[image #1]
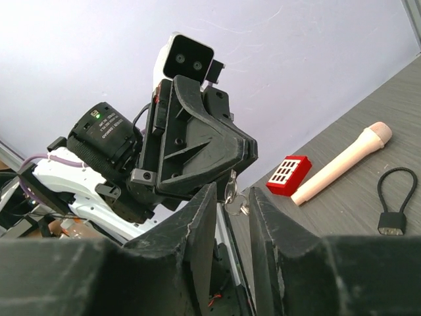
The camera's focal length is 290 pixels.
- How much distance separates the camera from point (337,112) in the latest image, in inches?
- 31.1 inches
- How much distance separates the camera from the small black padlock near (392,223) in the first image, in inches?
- 15.3 inches
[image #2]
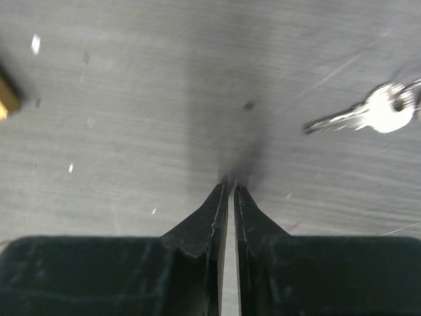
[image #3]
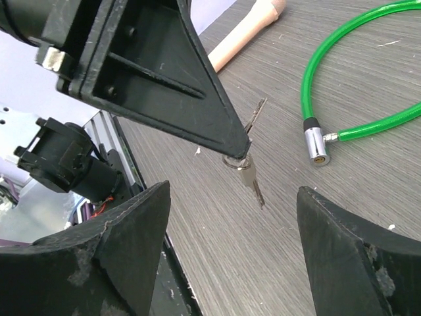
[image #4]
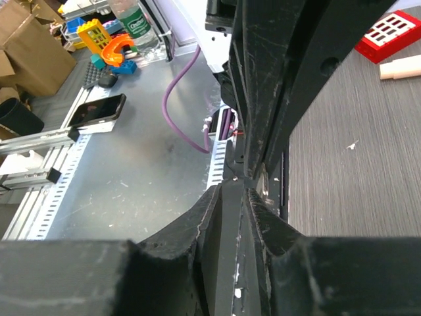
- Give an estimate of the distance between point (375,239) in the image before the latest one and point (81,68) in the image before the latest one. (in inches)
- 5.2 inches
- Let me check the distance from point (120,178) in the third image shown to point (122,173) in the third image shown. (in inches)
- 0.6 inches
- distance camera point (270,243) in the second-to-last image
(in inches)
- 11.3 inches
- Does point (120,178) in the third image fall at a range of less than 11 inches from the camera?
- No
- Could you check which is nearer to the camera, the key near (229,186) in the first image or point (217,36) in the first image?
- The key near (229,186) in the first image
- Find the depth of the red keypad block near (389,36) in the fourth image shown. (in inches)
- 18.6 inches
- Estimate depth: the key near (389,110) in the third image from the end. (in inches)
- 4.6 inches
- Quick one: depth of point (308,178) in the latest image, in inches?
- 17.0 inches
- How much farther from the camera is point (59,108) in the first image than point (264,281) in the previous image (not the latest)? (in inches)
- 17.1 inches
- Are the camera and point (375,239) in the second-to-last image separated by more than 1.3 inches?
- Yes
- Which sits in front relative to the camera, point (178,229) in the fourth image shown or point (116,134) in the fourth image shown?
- Point (178,229) in the fourth image shown
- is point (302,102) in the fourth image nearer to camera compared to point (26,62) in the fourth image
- Yes
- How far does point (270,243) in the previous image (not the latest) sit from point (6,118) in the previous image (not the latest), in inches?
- 14.2 inches
